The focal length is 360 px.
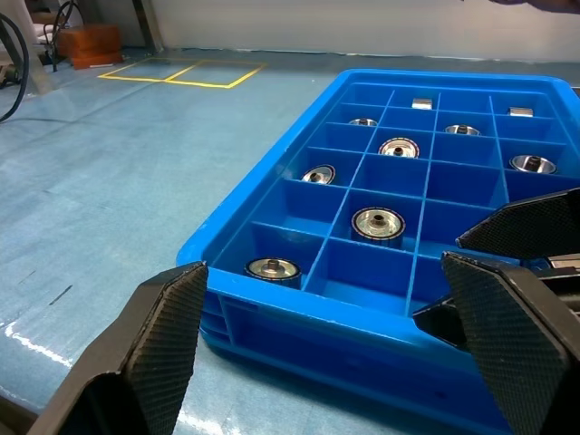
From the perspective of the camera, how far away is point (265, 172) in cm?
24.6

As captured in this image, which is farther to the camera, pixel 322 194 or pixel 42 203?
pixel 42 203

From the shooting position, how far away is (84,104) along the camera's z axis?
23.45 inches

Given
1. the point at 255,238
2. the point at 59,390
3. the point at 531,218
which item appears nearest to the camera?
the point at 59,390

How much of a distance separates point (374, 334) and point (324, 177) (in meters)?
0.163

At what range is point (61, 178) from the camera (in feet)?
1.294

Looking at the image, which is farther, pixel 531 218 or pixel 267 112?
pixel 267 112

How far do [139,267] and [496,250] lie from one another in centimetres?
23.9

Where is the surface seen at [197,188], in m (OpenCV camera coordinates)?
(-0.095, -0.031, 0.364)

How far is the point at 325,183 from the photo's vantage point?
279mm

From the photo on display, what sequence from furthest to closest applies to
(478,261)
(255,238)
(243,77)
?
(243,77), (255,238), (478,261)

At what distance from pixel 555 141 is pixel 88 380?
0.354 m

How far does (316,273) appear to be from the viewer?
206 mm

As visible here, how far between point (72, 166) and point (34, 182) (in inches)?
1.68

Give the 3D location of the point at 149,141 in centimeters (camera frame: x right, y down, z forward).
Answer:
(-18.2, -10.2, 46.4)

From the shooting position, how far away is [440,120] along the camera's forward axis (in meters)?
0.338

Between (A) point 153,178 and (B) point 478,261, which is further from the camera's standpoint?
(A) point 153,178

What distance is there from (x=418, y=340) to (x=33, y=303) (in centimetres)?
25.8

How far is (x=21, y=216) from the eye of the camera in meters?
0.337

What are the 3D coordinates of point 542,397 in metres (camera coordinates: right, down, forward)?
(0.046, 0.032, 0.064)

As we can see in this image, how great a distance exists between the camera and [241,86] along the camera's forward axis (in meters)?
0.629

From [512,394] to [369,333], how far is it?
0.236ft

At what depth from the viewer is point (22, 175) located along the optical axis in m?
0.408
